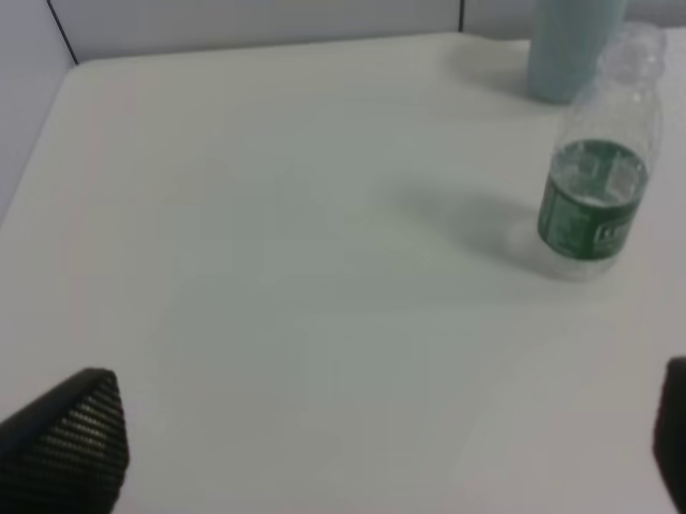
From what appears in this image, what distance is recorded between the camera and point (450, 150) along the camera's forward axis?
21.31 inches

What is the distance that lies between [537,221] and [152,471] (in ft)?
1.014

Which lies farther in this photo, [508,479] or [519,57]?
[519,57]

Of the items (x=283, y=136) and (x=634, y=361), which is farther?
(x=283, y=136)

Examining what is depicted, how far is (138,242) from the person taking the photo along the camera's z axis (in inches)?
19.19

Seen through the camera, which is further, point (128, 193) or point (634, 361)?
point (128, 193)

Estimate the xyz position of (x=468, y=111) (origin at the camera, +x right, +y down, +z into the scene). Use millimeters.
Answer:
(106, -132, 578)

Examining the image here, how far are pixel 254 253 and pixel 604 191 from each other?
0.781 feet

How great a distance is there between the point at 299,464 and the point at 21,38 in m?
0.469

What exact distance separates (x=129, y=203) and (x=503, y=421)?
33.2cm

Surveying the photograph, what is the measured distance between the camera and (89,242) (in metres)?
0.489

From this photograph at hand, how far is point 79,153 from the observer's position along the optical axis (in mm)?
570

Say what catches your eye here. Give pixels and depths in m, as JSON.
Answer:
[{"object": "bottle", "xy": [595, 177], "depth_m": 0.386}, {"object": "teal cup", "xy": [568, 48], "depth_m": 0.548}]

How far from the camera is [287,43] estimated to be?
27.23 inches

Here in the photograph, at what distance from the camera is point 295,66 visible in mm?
649

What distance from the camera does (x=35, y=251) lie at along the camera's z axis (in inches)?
19.14

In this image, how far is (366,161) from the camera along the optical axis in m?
0.539

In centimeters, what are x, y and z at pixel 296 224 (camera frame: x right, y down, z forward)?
(-4.0, -2.8, 49.0)
